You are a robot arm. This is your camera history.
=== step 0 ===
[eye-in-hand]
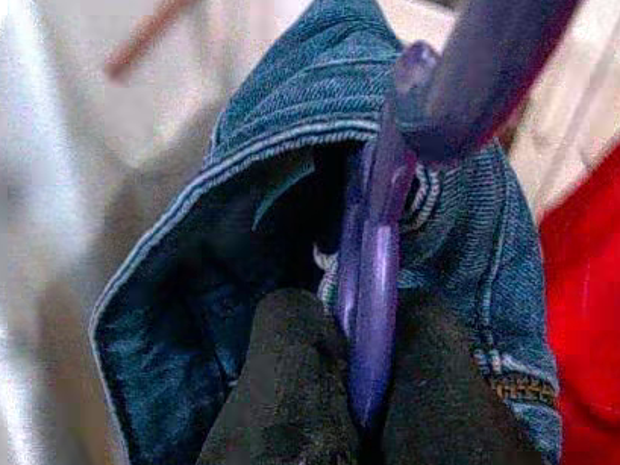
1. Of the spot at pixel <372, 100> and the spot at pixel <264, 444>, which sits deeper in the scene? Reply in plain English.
From the camera's viewpoint, the farther of the spot at pixel <372, 100> and the spot at pixel <264, 444> is the spot at pixel <372, 100>.
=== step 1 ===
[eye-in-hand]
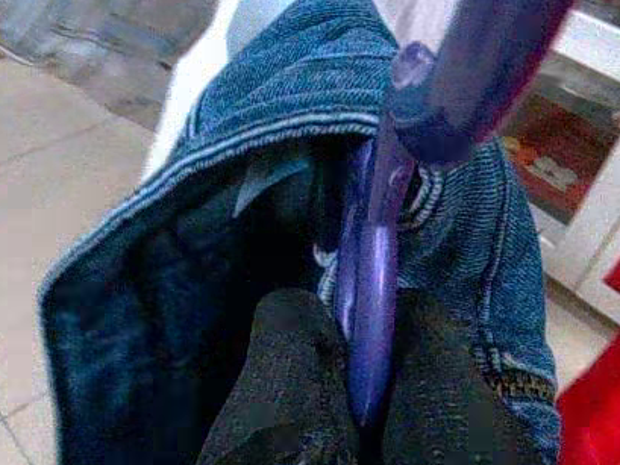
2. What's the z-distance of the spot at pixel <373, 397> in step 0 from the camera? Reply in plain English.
From the lens, the spot at pixel <373, 397> in step 0 is about 2.8 inches away.
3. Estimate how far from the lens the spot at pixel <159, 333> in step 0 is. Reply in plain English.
The spot at pixel <159, 333> in step 0 is at a depth of 5.5 inches.
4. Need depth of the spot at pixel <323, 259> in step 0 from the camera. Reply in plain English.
The spot at pixel <323, 259> in step 0 has a depth from the camera of 4.1 inches.
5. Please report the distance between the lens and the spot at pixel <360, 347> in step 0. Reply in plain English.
From the lens, the spot at pixel <360, 347> in step 0 is about 2.9 inches away.
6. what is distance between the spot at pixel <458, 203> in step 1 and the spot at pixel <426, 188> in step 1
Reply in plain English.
Taking depth into account, the spot at pixel <458, 203> in step 1 and the spot at pixel <426, 188> in step 1 are 0.6 inches apart.
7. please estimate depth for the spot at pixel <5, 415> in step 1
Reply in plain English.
The spot at pixel <5, 415> in step 1 is at a depth of 33.7 inches.
